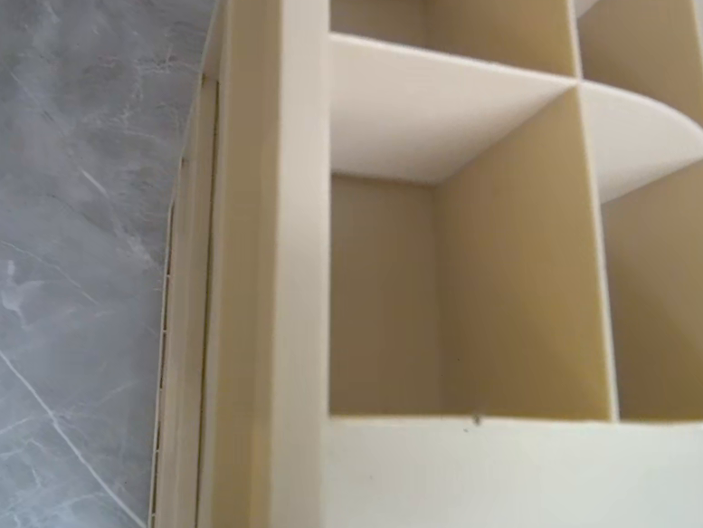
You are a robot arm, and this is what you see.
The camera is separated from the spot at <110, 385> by 0.33 m.
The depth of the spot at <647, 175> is 0.16 m.
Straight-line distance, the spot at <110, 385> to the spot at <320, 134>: 0.29 m.
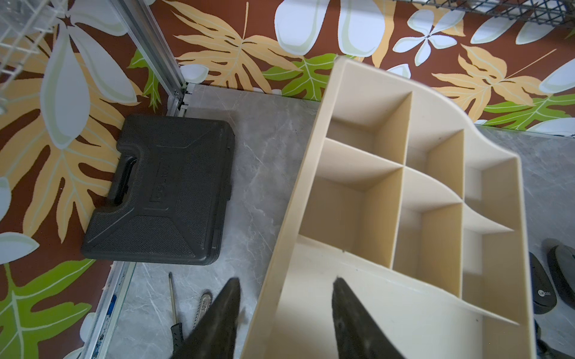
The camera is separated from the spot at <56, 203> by 0.26 m.
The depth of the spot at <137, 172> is 0.32 m.
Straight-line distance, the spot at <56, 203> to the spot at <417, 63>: 0.60 m.
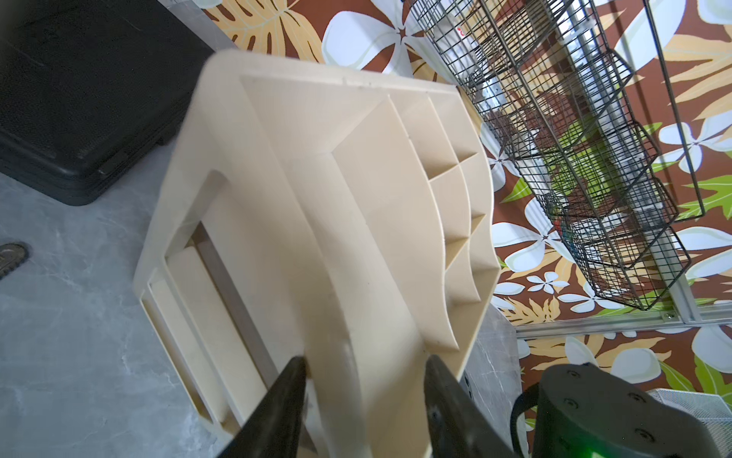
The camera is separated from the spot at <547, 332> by 0.81 m.
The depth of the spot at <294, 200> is 0.08 m.
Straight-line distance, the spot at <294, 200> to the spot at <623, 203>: 0.61 m.
